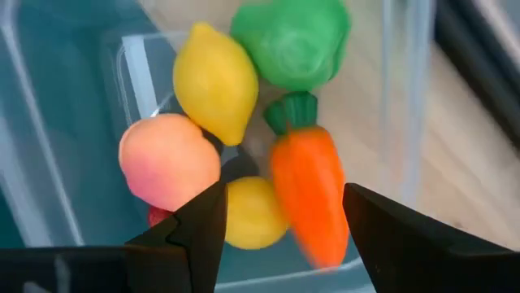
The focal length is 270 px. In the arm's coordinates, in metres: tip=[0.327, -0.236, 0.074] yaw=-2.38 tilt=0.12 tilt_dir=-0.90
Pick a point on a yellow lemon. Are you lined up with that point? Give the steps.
Yellow lemon: at (215, 80)
Where the gripper would land: (277, 169)
Gap right in the picture ≈ -0.030 m
Gap up in the picture ≈ 0.045 m
Picture right, in the arm's axes = (cos(yaw), sin(yaw)) = (cos(-2.38), sin(-2.38)) = (-0.724, -0.690)
Picture up, in the arm's axes = (-sin(yaw), cos(yaw)) = (0.690, -0.724)
Move = gap right × picture right + gap up × picture up = -0.030 × (-0.724, -0.690) + 0.045 × (0.690, -0.724) = (0.053, -0.012) m
New position = tip + move = (0.327, -0.236) + (0.053, -0.012) = (0.380, -0.248) m
Length of the move = √(0.053² + (-0.012)²) = 0.054 m
Lined up (within 0.02 m)? 0.054 ≥ 0.02, so no
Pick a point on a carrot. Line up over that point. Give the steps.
Carrot: at (305, 163)
Where the gripper would land: (277, 169)
Gap right in the picture ≈ 0.014 m
Gap up in the picture ≈ 0.005 m
Picture right, in the arm's axes = (cos(yaw), sin(yaw)) = (cos(-2.38), sin(-2.38)) = (-0.724, -0.690)
Picture up, in the arm's axes = (-sin(yaw), cos(yaw)) = (0.690, -0.724)
Move = gap right × picture right + gap up × picture up = 0.014 × (-0.724, -0.690) + 0.005 × (0.690, -0.724) = (-0.007, -0.013) m
New position = tip + move = (0.327, -0.236) + (-0.007, -0.013) = (0.320, -0.249) m
Length of the move = √((-0.007)² + (-0.013)²) = 0.015 m
Lined up before the move (within 0.02 m)? 0.015 < 0.02, so yes
